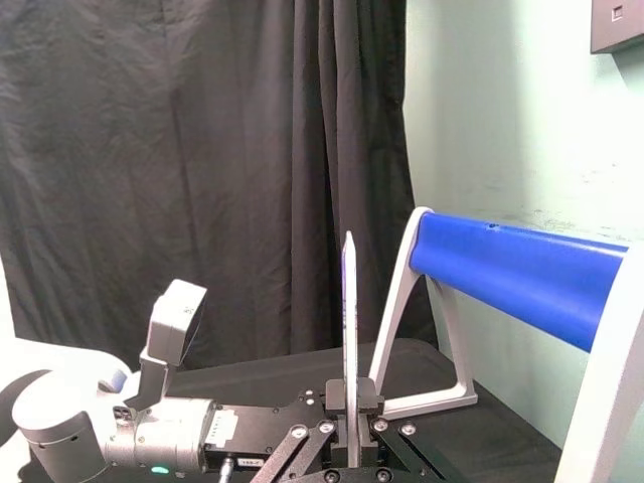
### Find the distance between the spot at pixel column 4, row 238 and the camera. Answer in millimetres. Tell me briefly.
The spot at pixel column 4, row 238 lies at roughly 1259 millimeters from the camera.

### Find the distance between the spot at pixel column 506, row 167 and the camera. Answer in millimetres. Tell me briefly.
The spot at pixel column 506, row 167 lies at roughly 872 millimeters from the camera.

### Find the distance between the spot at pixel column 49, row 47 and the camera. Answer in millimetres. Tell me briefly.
The spot at pixel column 49, row 47 lies at roughly 1163 millimeters from the camera.

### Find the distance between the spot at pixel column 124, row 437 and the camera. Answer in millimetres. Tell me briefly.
The spot at pixel column 124, row 437 lies at roughly 304 millimeters from the camera.

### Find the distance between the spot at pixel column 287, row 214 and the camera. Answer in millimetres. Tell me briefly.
The spot at pixel column 287, row 214 lies at roughly 1094 millimeters from the camera.

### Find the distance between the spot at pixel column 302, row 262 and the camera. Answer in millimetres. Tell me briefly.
The spot at pixel column 302, row 262 lies at roughly 1023 millimeters from the camera.

